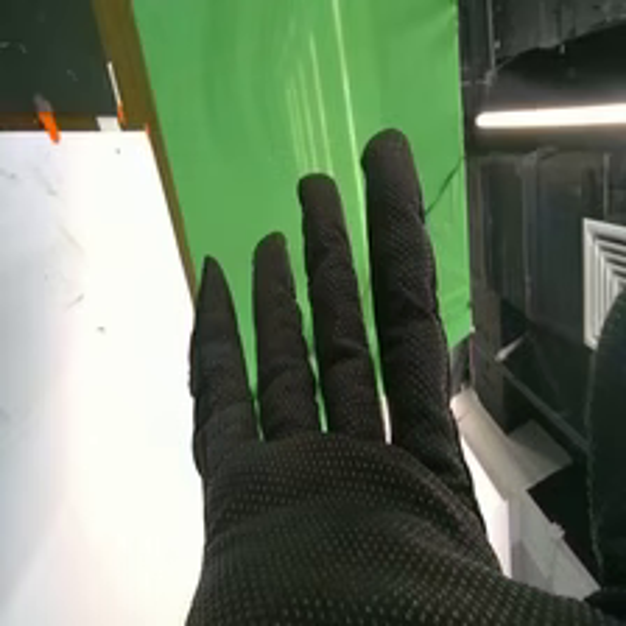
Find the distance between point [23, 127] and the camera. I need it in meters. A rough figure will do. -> 0.21 meters
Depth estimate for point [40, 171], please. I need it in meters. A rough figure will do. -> 0.22 meters
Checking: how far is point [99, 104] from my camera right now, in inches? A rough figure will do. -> 12 inches
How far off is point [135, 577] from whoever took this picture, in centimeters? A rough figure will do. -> 24 centimeters
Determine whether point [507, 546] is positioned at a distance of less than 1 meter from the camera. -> No
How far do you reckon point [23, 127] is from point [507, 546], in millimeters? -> 3690 millimeters
